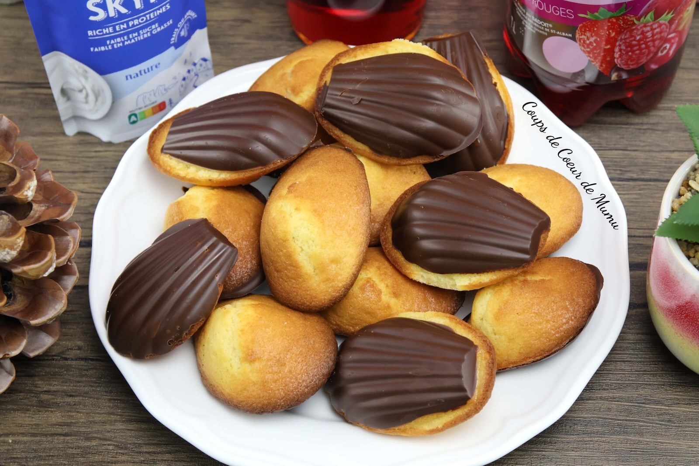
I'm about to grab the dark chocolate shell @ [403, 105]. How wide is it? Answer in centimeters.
4.7 cm
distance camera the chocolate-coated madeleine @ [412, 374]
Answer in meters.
0.419 m
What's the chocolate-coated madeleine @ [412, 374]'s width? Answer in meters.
0.049 m
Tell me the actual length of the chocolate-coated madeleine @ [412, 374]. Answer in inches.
2.7 in
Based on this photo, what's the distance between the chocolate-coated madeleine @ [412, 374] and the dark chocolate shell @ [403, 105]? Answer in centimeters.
12.2 cm
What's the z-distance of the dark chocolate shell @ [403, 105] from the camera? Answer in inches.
18.4 in
